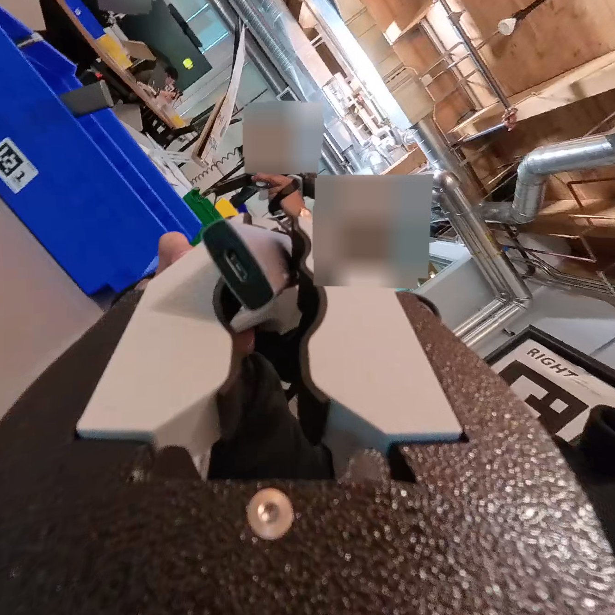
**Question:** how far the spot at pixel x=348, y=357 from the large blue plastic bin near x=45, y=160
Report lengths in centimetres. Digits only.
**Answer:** 35.2

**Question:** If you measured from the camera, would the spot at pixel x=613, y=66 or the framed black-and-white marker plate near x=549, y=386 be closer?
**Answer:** framed black-and-white marker plate near x=549, y=386

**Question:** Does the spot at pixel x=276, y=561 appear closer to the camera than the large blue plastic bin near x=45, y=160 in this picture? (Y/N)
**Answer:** Y.

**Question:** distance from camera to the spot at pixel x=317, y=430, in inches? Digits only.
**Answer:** 3.1

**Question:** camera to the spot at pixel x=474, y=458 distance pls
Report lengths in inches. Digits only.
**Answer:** 2.6

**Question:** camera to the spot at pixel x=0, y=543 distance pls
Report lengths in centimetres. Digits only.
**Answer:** 5.1

